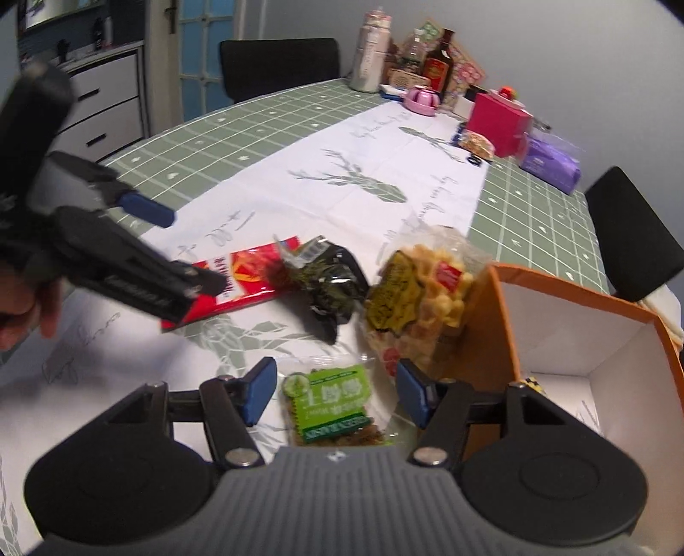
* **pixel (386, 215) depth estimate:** 14.7 inches.
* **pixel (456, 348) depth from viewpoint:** 7.1 inches.
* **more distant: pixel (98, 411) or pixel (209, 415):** Pixel (98, 411).
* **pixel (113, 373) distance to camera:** 7.7 inches.
